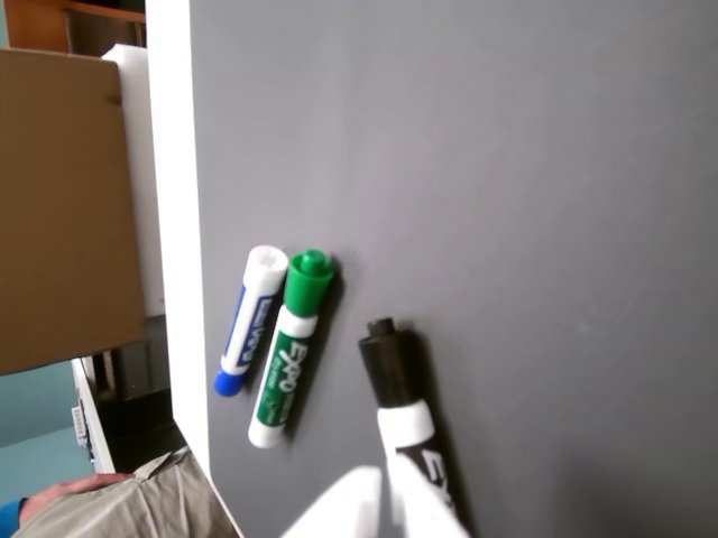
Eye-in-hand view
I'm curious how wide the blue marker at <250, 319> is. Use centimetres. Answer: 1.7 cm
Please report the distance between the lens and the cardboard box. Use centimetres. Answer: 54.4 cm
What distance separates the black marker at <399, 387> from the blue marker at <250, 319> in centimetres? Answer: 10.9 cm
